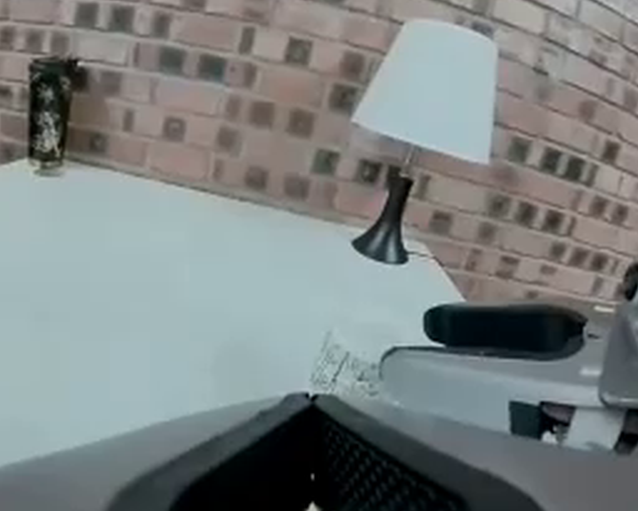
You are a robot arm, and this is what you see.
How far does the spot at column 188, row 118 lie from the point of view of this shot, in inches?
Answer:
25.4 in
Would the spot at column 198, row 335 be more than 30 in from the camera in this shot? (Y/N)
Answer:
N
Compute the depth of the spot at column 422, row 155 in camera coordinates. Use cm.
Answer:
68.6 cm
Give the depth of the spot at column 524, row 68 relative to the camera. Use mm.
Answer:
619 mm
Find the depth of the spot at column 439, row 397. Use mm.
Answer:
163 mm
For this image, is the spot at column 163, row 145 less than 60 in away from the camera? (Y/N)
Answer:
Y
